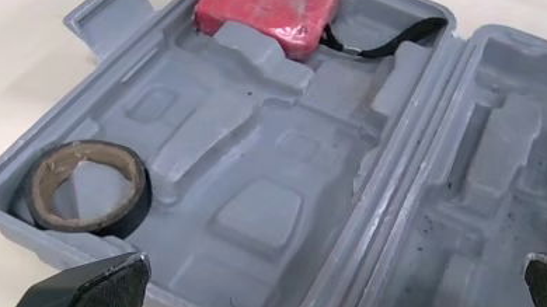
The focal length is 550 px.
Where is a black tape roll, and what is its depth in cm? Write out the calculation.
Location: (59, 160)
Opposite edges: (26, 180), (150, 193)
Size in the image = √((150 - 26)² + (193 - 180)²) = 125 px
Actual size ≈ 4.5 cm
Distance from the camera = focal length × actual size / size in the image = 550 × 4.5 / 125 = 19.8 cm
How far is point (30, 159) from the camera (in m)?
0.202
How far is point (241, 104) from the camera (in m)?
0.230
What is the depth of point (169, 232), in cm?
19.8
